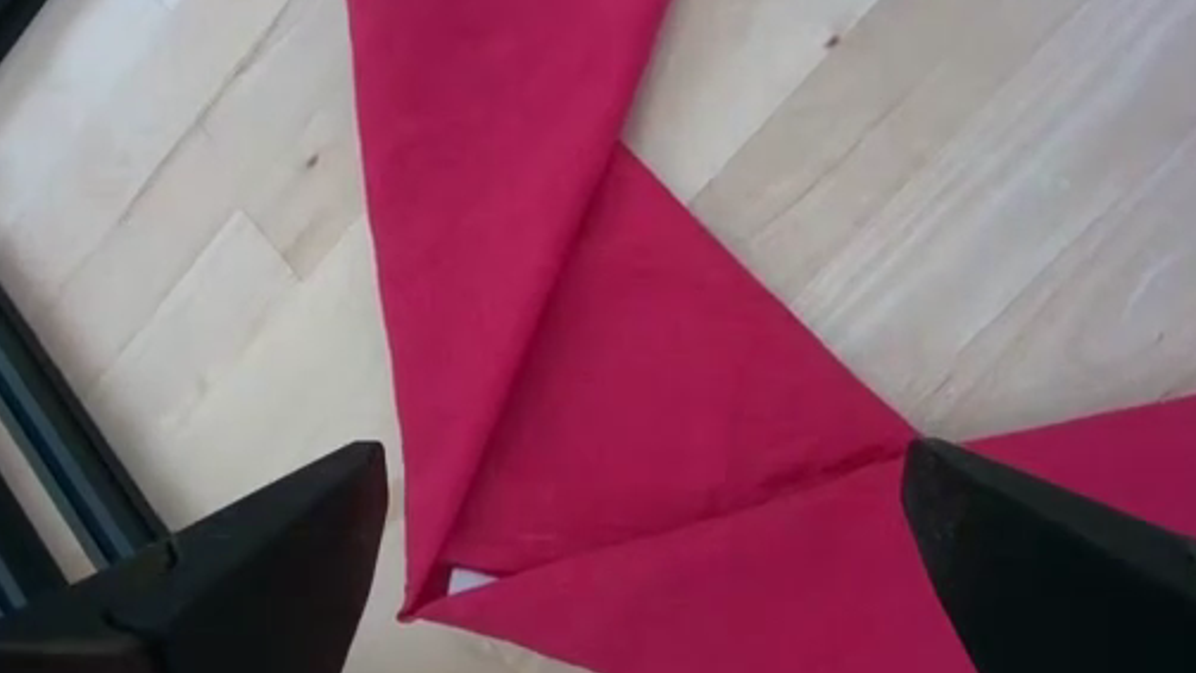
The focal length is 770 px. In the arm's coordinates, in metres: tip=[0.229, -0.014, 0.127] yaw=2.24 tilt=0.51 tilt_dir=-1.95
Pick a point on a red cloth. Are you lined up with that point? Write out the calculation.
Red cloth: at (657, 450)
Where the gripper would land: (735, 446)
Error right in the image ≈ -0.025 m
Error up in the image ≈ -0.002 m
Image right, in the arm's axes = (cos(yaw), sin(yaw)) = (cos(2.24), sin(2.24)) = (-0.620, 0.784)
Image up, in the arm's axes = (-sin(yaw), cos(yaw)) = (-0.784, -0.620)
Move = error right × image right + error up × image up = -0.025 × (-0.620, 0.784) + (-0.002) × (-0.784, -0.620) = (0.017, -0.018) m
Target = tip + move = (0.229, -0.014) + (0.017, -0.018) = (0.246, -0.032) m
Distance to move = √(0.017² + (-0.018)²) = 0.025 m
Lined up (within 0.02 m)? 0.025 ≥ 0.02, so no
